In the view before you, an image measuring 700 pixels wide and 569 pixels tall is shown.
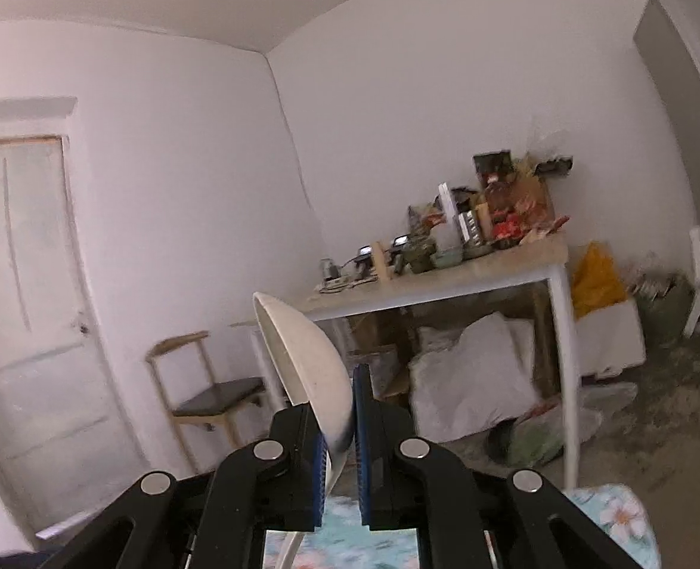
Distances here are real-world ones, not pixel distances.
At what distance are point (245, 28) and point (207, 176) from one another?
1284 millimetres

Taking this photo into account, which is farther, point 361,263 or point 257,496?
point 361,263

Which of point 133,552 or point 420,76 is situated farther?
point 420,76

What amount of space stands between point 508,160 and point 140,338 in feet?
6.587

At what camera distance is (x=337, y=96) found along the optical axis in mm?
2410

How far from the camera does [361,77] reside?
226.8 centimetres

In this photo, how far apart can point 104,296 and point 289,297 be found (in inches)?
46.80

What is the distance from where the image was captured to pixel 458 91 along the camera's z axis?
1.938 m

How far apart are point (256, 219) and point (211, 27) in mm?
1519

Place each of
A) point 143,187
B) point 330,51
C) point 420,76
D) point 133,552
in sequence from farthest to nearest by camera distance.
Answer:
point 330,51 → point 420,76 → point 143,187 → point 133,552

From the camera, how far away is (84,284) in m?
1.463

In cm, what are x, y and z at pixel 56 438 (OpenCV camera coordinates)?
(-140.8, 74.1, 122.7)

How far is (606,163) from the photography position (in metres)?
1.556

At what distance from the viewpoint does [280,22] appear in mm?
2264

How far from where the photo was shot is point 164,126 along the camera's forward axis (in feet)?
6.124

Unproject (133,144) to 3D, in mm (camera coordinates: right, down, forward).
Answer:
(-1208, -796, 1693)

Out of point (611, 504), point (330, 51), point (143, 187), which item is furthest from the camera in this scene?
point (330, 51)

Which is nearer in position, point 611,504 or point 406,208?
point 611,504

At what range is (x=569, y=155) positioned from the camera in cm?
166.3

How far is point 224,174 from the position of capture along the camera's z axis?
2.162m

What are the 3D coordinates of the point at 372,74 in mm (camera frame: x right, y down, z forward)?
(163, -1438, 2220)

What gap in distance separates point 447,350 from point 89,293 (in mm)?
1659

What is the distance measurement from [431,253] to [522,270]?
49.9 cm
